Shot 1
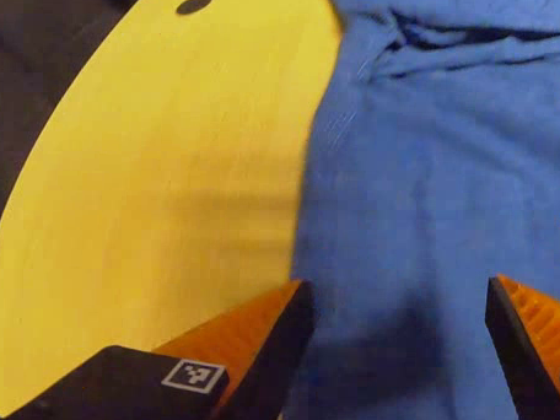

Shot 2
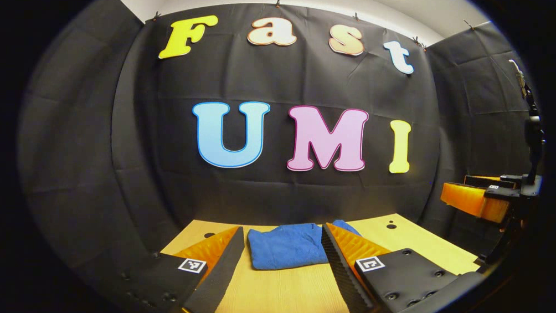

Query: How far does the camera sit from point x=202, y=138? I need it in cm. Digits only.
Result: 73.1
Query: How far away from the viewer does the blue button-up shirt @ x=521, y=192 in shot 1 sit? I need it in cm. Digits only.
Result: 20.6
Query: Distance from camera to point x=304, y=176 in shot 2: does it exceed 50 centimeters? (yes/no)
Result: Yes.
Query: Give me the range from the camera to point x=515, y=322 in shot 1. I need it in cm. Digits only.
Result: 9.9
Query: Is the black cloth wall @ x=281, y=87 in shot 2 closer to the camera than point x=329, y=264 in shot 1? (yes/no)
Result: No.
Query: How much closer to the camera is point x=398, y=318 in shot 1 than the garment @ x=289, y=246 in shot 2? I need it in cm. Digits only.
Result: 40.9
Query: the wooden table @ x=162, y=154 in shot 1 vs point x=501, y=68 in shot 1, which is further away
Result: wooden table @ x=162, y=154 in shot 1
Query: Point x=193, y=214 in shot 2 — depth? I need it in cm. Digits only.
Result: 79.6
